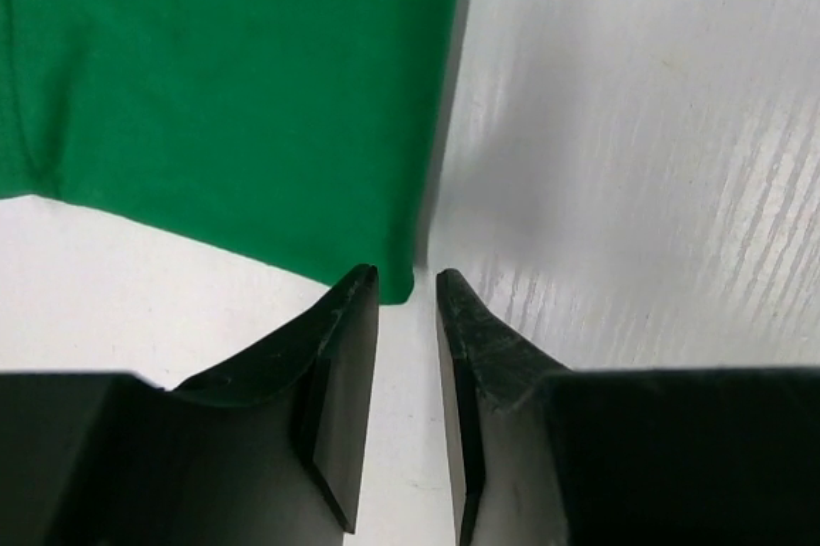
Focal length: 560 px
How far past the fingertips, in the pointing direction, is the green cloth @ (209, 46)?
~70 mm
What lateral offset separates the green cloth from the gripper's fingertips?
62 mm to the left
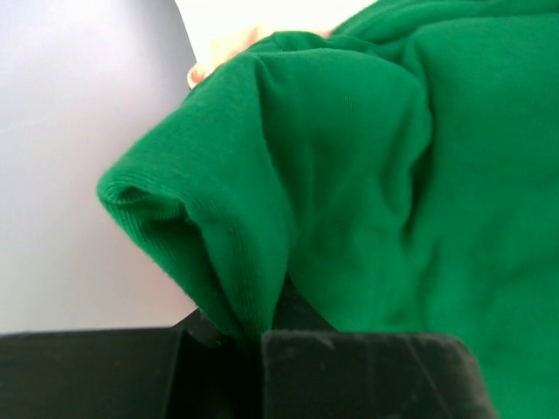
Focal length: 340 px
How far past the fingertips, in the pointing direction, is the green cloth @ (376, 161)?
~16 mm
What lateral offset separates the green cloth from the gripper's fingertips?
42 mm to the right
